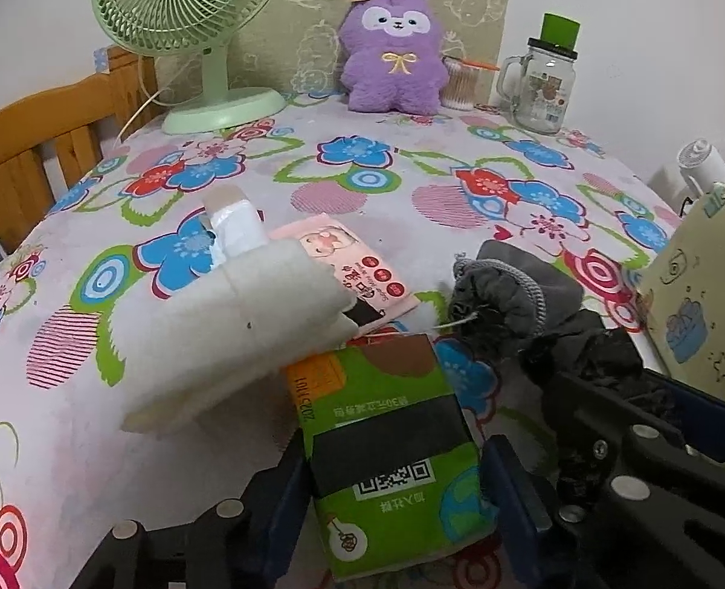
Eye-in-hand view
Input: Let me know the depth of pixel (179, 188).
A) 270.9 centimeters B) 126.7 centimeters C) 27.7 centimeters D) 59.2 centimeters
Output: C) 27.7 centimeters
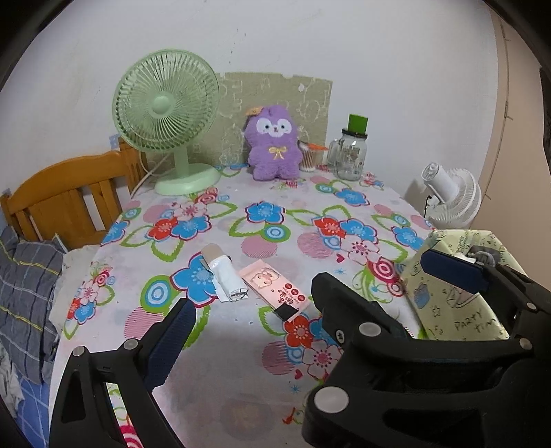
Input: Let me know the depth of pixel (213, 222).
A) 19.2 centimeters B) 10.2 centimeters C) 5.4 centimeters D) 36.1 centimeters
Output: D) 36.1 centimeters
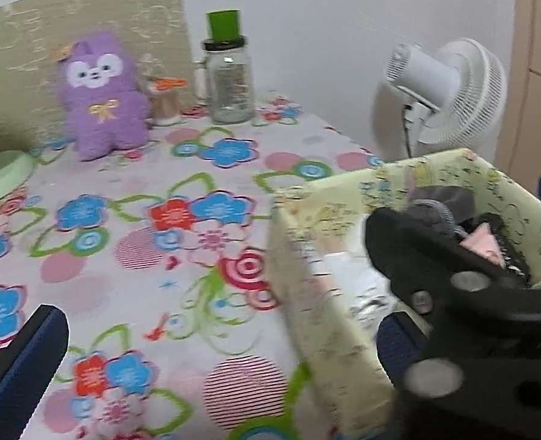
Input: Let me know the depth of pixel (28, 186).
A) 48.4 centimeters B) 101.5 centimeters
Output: A) 48.4 centimeters
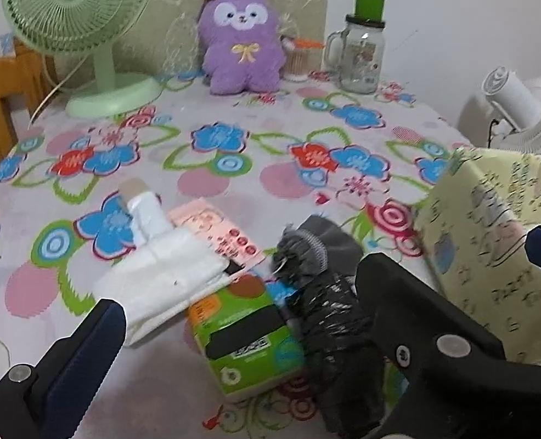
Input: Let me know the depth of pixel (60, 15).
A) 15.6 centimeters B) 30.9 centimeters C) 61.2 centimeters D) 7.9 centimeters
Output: B) 30.9 centimeters
